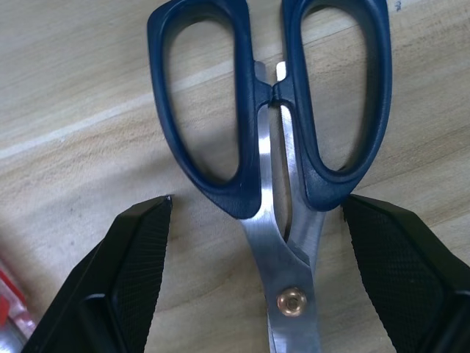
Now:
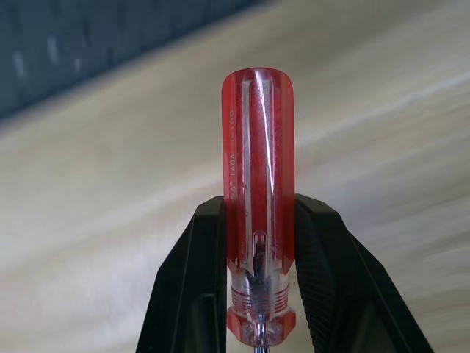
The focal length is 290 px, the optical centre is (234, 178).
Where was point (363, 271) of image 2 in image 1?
on the gripper
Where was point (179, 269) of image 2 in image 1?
on the gripper
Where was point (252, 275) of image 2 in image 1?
moved
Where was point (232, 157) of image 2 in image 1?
moved
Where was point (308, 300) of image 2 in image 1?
on the gripper
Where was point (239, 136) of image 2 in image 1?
moved
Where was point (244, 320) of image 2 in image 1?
moved
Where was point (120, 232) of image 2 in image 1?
out of view
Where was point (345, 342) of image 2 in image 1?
on the gripper
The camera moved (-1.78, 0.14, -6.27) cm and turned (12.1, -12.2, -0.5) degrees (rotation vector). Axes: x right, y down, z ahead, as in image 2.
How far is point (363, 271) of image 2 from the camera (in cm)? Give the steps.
Same point in image 1: it moves with the camera, so can't triangulate
Estimated depth: about 6.3 cm
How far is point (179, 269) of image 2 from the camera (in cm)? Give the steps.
Same point in image 1: it moves with the camera, so can't triangulate
Estimated depth: about 6.5 cm
